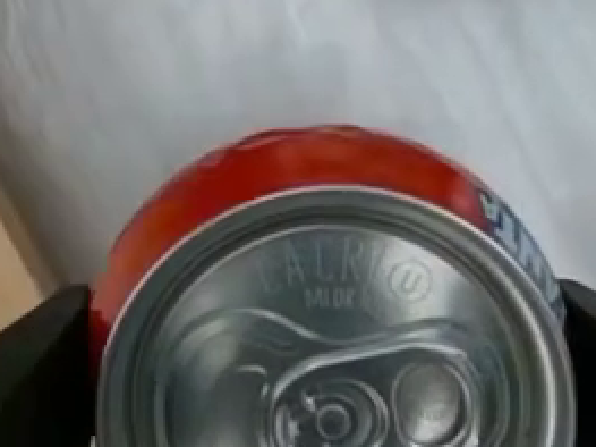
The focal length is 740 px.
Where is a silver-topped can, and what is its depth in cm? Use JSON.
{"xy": [334, 416], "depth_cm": 8.2}
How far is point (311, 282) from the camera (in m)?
0.080
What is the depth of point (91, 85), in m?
0.235
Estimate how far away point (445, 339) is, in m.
0.080
